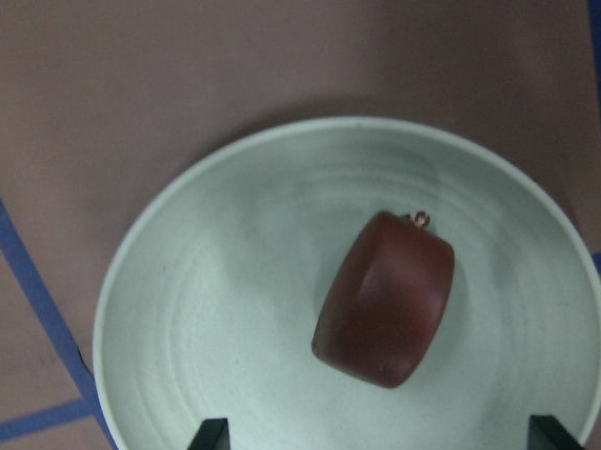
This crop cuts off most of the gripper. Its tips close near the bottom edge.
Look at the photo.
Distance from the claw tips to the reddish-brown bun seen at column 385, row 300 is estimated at 0.04 m.
